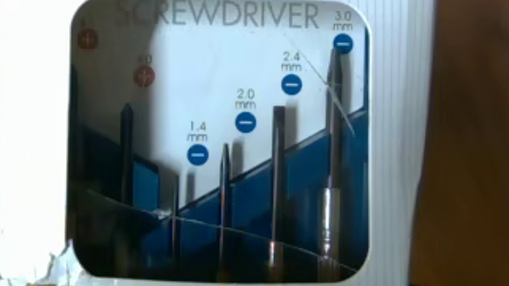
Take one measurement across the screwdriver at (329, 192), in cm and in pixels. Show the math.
Actual size ≈ 3.8 cm
Edges: (328, 282), (332, 51)
Size in the image = √((332 − 328)² + (282 − 51)²) = 231 px
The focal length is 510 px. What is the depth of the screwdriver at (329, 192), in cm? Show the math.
Depth = focal length × actual size ÷ size in the image = 510 × 3.8 ÷ 231 = 8.4 cm
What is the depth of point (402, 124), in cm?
8.4
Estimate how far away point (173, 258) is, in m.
0.085
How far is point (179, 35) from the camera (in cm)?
8.8
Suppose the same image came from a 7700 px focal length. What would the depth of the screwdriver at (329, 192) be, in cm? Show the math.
Depth = focal length × actual size ÷ size in the image = 7700 × 3.8 ÷ 231 = 126.7 cm
